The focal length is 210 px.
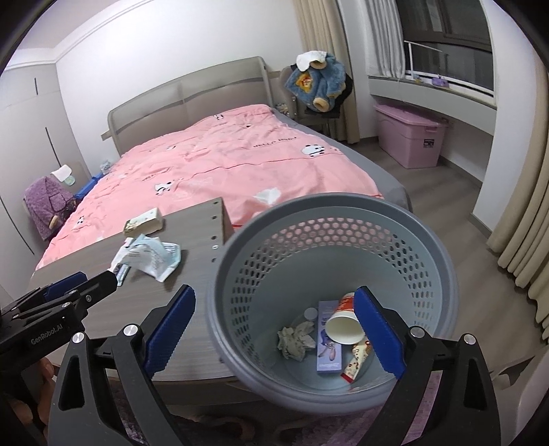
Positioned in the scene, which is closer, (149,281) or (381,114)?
(149,281)

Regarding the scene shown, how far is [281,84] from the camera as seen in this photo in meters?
1.344

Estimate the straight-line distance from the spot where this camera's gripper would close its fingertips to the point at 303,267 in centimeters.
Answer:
22.7

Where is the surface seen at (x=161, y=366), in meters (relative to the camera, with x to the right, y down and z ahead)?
(-0.046, 0.055, 0.063)

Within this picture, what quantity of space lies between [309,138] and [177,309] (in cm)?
88.5

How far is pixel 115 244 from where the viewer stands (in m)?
0.346

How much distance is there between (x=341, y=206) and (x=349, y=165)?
1.235 ft

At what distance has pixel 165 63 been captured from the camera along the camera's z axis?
1.532 meters

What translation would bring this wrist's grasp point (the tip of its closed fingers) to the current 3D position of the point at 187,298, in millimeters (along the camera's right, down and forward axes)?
(-47, 0, -30)

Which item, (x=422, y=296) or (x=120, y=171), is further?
(x=120, y=171)

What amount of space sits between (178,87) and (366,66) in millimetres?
1969

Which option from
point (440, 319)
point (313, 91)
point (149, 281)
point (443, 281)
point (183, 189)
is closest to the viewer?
point (440, 319)

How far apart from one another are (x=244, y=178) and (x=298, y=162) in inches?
6.97

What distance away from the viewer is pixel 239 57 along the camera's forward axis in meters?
1.711

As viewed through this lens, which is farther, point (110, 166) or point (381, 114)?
point (110, 166)

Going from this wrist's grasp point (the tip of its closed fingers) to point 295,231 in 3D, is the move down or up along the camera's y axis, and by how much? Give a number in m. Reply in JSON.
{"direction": "up", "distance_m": 0.035}

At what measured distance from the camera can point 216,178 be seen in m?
0.576

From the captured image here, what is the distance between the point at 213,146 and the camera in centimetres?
97.7

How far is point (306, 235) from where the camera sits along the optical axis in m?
0.320

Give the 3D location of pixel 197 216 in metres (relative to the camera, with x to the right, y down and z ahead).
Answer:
(-0.138, -0.023, 0.356)

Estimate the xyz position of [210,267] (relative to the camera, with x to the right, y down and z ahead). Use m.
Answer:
(-0.084, 0.048, 0.261)

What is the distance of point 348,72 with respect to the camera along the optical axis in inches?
59.70

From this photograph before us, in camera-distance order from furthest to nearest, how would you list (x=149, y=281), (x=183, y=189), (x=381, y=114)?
(x=381, y=114), (x=183, y=189), (x=149, y=281)

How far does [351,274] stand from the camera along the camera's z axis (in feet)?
1.141

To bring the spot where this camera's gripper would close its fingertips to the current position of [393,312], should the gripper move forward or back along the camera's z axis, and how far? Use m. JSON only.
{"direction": "back", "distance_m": 0.049}

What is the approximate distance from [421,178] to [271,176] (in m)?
1.490

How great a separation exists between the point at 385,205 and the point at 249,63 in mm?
2332
